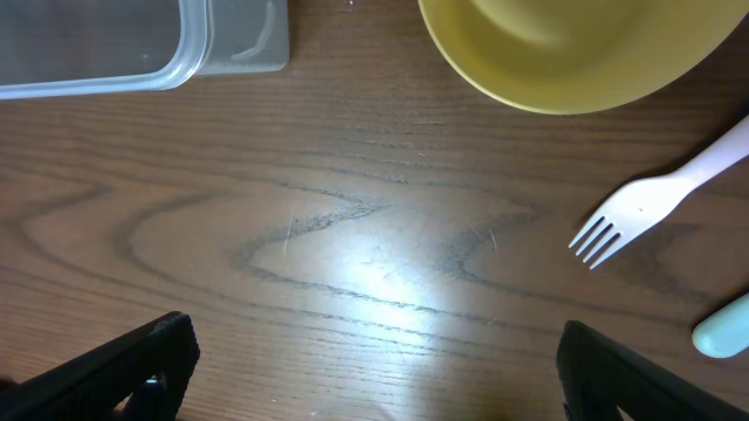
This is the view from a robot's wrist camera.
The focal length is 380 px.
<question>Is the fingertip distance to the pale blue handle located at column 720, row 328 shorter than 50 centimeters? Yes or no?</question>
<answer>Yes</answer>
<question>Tell me the sideways offset of the white fork located at column 655, row 205 relative to the end effector.</question>
<answer>14.1 centimeters to the right</answer>
<question>find the forward offset of the white fork located at column 655, row 205 from the fingertips along the approach axis</question>
<answer>10.0 centimeters</answer>
